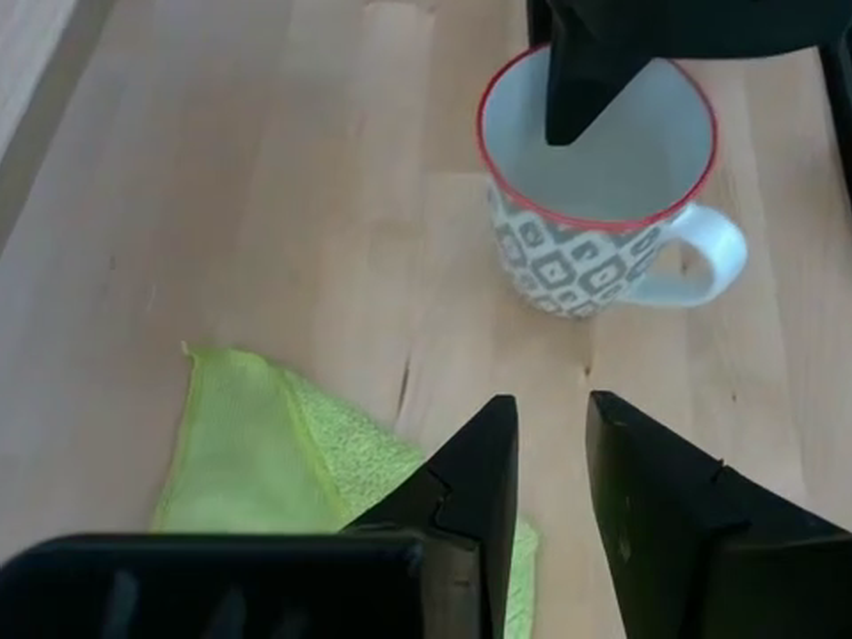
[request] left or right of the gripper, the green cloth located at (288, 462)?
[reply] I'd say left.
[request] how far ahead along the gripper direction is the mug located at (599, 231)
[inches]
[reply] 3.4 in.
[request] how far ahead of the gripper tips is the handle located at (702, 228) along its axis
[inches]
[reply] About 4.1 in.
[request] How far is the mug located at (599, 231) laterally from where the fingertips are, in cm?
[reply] Just about 2.5 cm right.
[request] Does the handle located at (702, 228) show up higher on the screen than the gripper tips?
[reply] Yes.
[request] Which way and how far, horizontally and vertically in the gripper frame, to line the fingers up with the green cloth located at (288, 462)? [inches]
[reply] Shift 4.0 in left and 3.6 in down.
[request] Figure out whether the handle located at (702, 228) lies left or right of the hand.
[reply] Easy: right.
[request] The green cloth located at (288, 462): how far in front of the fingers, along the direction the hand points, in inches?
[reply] The green cloth located at (288, 462): 4.9 in.
